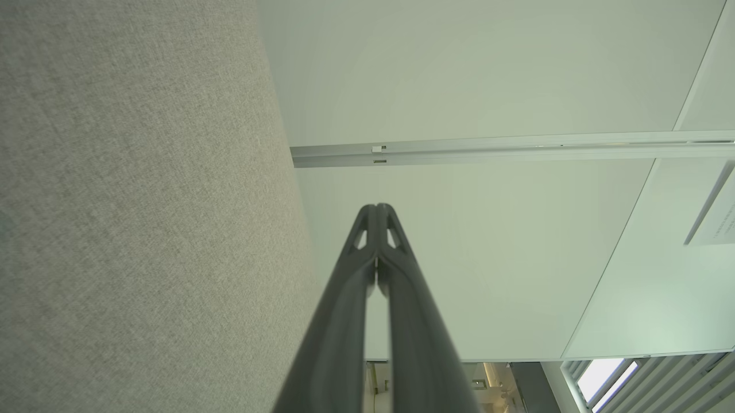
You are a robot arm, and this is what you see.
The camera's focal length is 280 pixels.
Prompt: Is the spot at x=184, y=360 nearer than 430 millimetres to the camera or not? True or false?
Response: true

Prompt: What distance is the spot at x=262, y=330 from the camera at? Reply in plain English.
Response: 289 millimetres, roughly.

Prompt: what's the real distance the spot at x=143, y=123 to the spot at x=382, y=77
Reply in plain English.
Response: Roughly 490 millimetres in a straight line.

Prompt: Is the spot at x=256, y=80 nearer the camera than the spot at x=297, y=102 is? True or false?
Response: true

